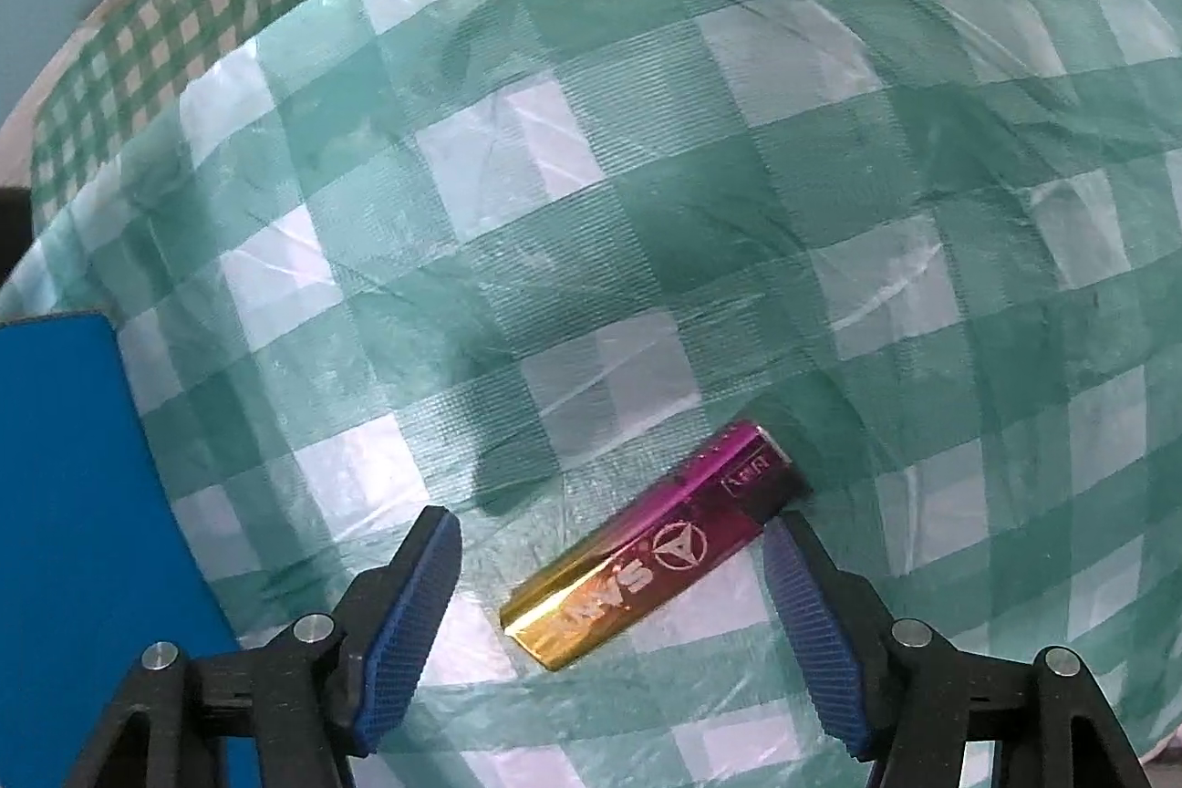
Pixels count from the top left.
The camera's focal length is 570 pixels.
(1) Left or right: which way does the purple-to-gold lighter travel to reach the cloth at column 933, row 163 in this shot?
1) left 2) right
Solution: 2)
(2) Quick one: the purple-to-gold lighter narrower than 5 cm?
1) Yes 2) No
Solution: 1)
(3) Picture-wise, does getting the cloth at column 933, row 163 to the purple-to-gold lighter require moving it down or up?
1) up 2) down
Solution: 2)
